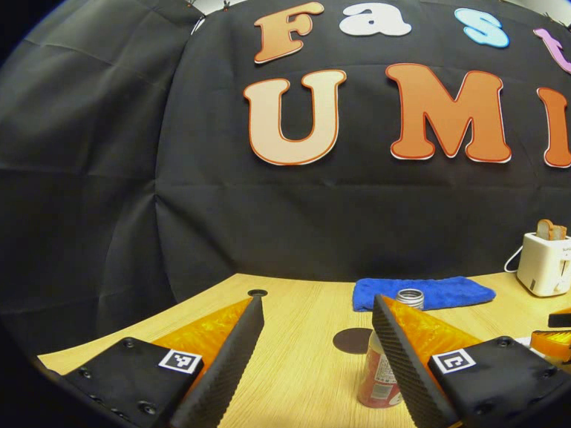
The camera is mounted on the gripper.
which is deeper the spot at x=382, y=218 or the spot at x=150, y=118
The spot at x=150, y=118

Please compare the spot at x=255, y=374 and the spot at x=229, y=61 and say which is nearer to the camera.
The spot at x=255, y=374

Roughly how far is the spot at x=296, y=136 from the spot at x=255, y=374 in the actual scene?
61.5 cm

